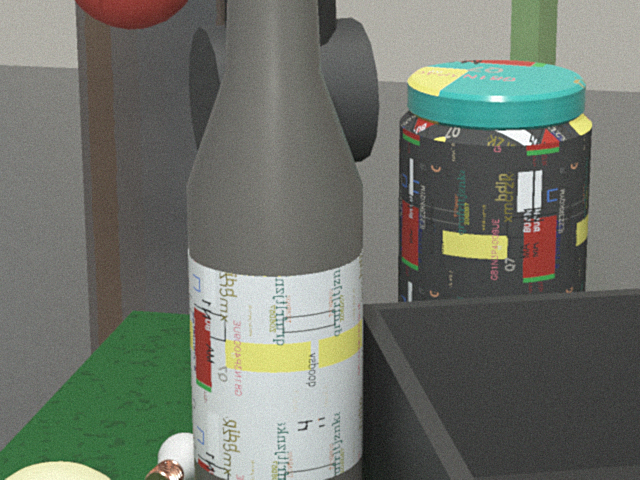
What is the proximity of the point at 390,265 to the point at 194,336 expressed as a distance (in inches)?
119.84

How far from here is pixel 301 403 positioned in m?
0.615

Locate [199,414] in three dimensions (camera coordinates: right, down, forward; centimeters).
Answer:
(-4.2, 6.0, 63.2)

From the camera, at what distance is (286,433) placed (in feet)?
2.024

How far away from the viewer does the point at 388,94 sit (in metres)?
5.127

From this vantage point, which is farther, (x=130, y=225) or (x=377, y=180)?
(x=377, y=180)

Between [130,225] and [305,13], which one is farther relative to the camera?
[130,225]

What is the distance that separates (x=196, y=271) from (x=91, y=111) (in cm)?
187.1

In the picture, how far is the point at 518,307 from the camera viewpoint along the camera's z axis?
697 mm

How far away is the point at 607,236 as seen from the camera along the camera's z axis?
3844 mm

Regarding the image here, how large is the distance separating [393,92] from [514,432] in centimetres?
446.8

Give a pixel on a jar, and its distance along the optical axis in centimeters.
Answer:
[493,181], 76.4 centimeters

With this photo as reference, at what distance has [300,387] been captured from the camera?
24.13 inches

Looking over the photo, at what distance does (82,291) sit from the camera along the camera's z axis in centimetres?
352.0

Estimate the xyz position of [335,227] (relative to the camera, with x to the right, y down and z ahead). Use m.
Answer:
(0.005, -0.004, 0.603)

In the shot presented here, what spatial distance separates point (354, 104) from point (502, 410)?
0.435 feet

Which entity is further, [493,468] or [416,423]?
[493,468]

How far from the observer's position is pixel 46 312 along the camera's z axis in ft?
11.177
